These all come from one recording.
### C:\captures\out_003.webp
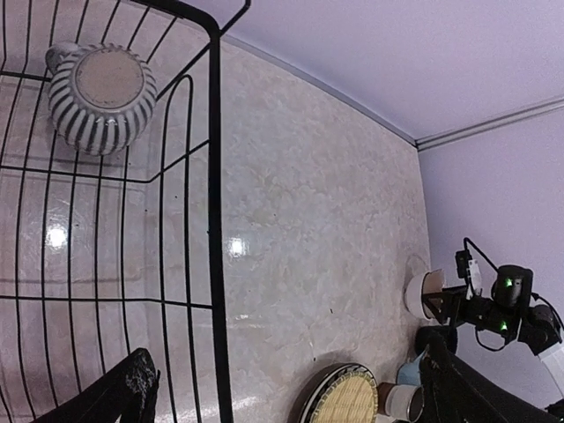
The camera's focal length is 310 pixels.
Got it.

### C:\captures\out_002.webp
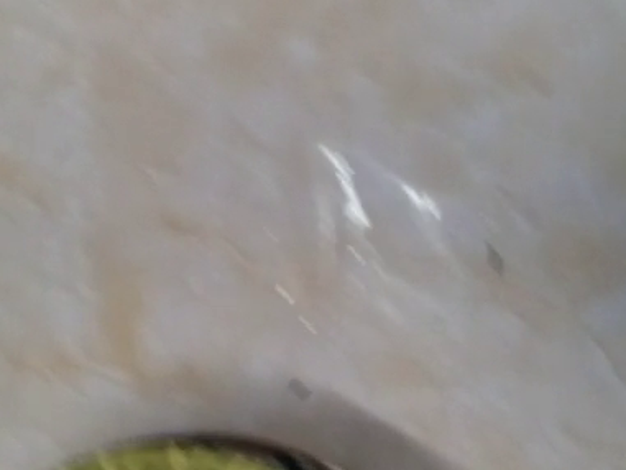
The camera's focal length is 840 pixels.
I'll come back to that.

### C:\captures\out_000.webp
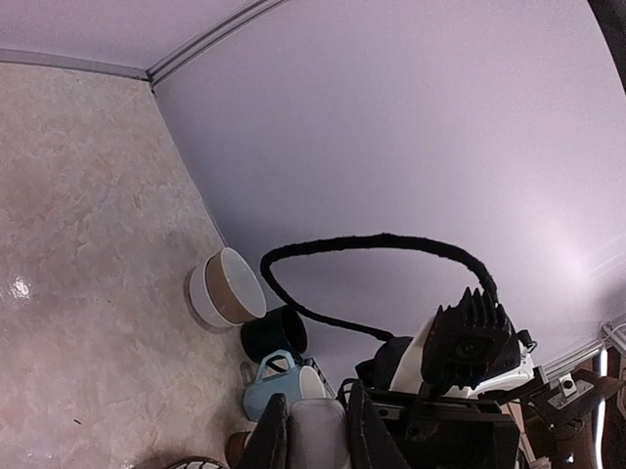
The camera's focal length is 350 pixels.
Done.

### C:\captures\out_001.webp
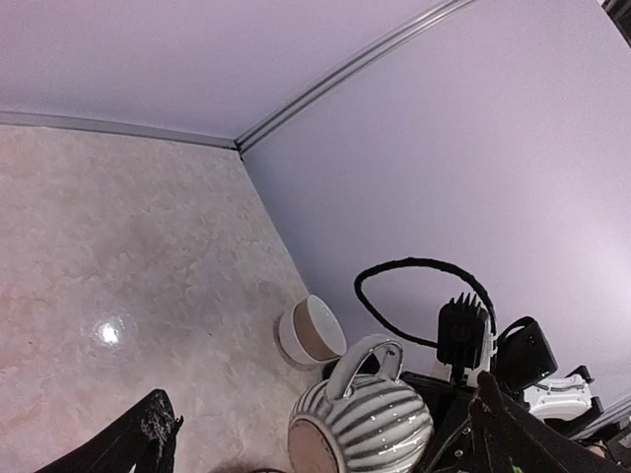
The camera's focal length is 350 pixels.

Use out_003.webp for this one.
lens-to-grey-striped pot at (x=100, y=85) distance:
20.2 centimeters.
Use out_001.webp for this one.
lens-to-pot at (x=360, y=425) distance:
17.9 centimeters.
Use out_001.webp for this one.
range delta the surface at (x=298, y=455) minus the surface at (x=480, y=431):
10.9 centimeters.
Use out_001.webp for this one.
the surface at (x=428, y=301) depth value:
71.9 centimeters.
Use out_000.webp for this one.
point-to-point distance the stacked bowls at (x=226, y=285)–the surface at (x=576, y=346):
83.7 centimeters.
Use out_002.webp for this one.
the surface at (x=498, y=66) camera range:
30.9 centimeters.
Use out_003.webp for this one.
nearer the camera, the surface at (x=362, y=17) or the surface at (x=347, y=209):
The surface at (x=362, y=17).
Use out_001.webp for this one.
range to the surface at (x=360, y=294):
76.8 centimeters.
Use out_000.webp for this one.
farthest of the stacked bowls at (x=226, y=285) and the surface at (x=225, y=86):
The surface at (x=225, y=86).
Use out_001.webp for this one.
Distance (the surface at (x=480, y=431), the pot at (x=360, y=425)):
11.0 centimeters.
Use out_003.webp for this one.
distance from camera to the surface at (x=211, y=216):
20.3 centimeters.
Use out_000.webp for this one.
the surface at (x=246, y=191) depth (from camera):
68.9 centimeters.
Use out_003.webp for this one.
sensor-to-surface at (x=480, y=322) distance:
48.1 centimeters.
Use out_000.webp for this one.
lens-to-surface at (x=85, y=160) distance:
37.8 centimeters.
